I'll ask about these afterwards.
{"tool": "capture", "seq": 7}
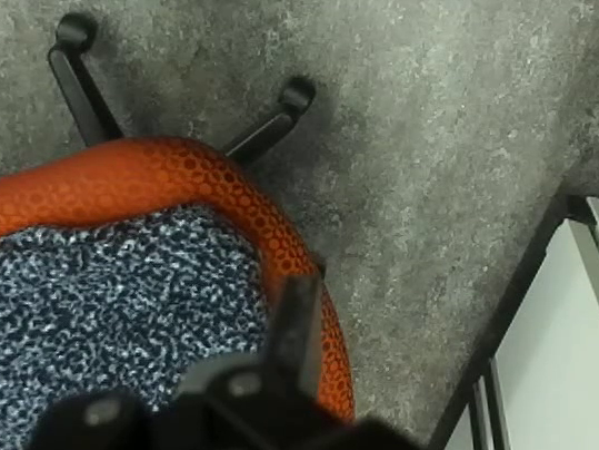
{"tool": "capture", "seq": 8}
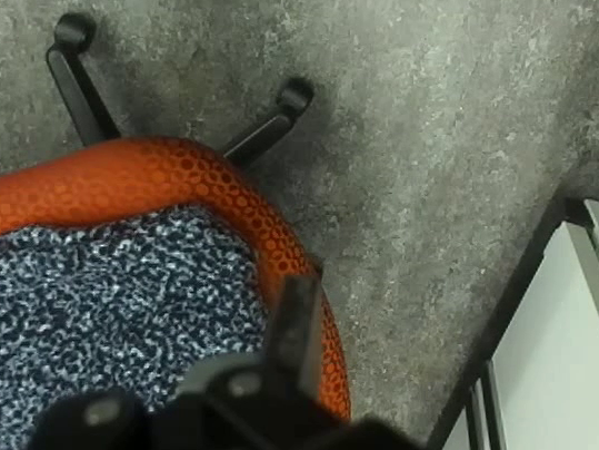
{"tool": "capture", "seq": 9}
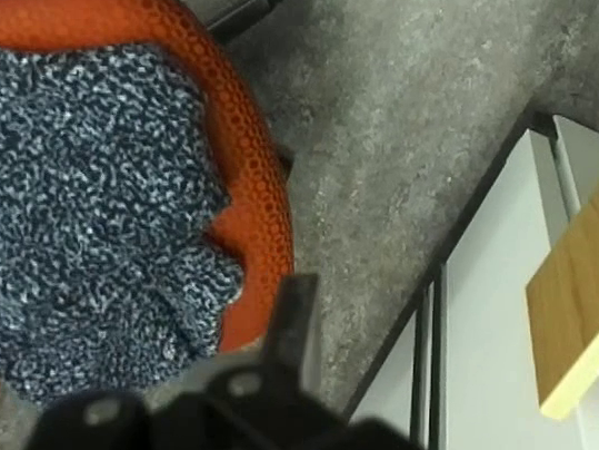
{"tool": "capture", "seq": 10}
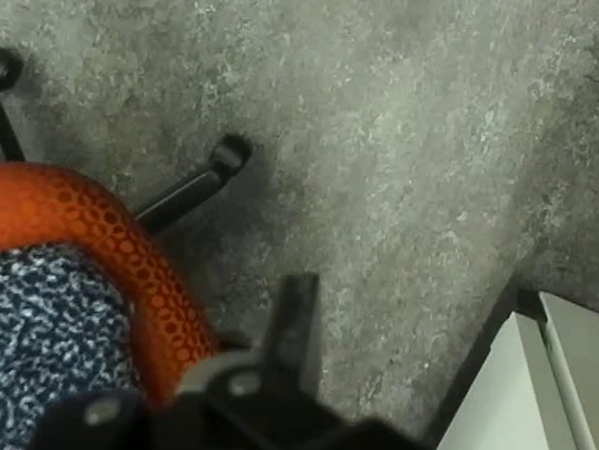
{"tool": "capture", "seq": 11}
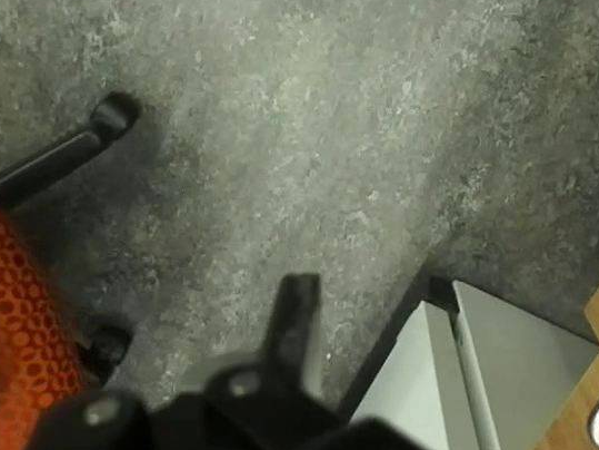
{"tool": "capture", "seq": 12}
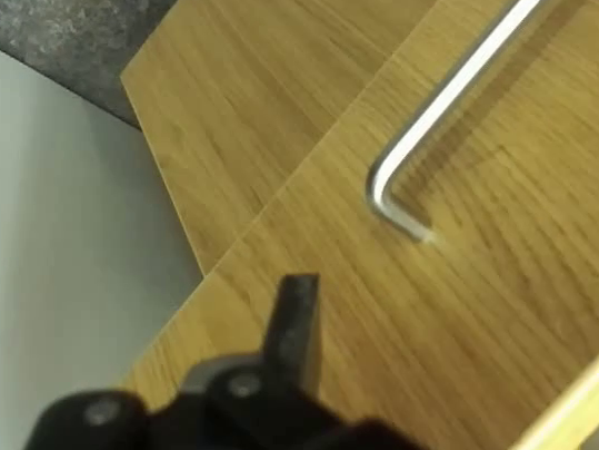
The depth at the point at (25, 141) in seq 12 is 0.79 meters.
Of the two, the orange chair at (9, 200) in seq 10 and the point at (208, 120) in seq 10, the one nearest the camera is the orange chair at (9, 200) in seq 10.
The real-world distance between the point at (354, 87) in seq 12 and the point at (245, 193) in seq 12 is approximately 0.12 meters.
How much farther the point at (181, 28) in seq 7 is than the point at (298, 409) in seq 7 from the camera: 1.19 meters.
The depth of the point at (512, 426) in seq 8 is 1.19 meters.
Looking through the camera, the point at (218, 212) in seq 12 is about 0.63 meters away.
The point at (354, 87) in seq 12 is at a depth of 0.57 meters.
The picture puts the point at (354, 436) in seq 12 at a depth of 0.10 meters.
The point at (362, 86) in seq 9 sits 1.40 meters from the camera.
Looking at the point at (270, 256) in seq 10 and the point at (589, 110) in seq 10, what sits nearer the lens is the point at (589, 110) in seq 10.
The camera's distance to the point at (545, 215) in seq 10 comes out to 1.19 meters.
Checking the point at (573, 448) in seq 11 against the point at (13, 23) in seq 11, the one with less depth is the point at (573, 448) in seq 11.
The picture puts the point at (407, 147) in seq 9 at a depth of 1.45 meters.
